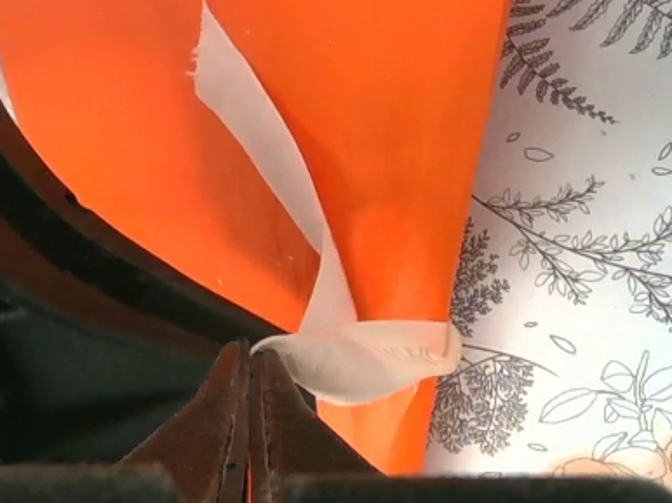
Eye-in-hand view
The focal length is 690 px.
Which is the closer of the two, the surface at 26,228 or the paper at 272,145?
surface at 26,228
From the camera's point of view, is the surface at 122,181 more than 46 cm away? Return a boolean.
false
